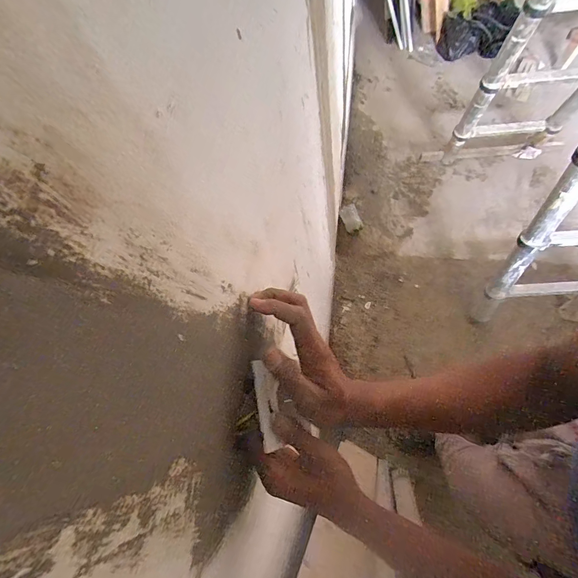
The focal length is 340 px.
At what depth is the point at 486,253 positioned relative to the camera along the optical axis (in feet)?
5.099

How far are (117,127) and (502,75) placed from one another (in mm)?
1489

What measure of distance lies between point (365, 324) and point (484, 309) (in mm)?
510

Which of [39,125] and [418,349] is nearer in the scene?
[39,125]

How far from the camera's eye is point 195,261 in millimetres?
215

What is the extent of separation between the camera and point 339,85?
1.426m

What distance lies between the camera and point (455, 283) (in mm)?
1528

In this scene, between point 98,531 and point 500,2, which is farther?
point 500,2

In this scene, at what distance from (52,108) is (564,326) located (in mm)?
1698

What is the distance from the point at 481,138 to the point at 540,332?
960 millimetres

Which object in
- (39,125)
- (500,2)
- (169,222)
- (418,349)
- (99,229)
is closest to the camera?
(39,125)

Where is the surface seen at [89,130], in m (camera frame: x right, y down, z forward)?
(-0.072, -0.057, 0.126)

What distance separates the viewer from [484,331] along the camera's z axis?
140.5 cm

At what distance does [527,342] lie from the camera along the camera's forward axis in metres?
1.330

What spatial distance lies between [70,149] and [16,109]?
1.9 cm

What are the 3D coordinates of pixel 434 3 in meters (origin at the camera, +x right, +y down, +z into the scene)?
(0.832, -1.621, 1.888)

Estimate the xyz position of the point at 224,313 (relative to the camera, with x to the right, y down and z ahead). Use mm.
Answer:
(-50, 20, 270)

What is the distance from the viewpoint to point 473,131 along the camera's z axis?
151.9cm

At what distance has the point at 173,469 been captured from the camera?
20.8cm

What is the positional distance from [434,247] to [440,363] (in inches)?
22.04

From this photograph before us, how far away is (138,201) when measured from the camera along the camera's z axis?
0.515 feet

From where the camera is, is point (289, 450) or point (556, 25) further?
point (556, 25)

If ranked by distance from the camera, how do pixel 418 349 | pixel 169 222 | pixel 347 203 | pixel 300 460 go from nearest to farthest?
1. pixel 169 222
2. pixel 300 460
3. pixel 418 349
4. pixel 347 203
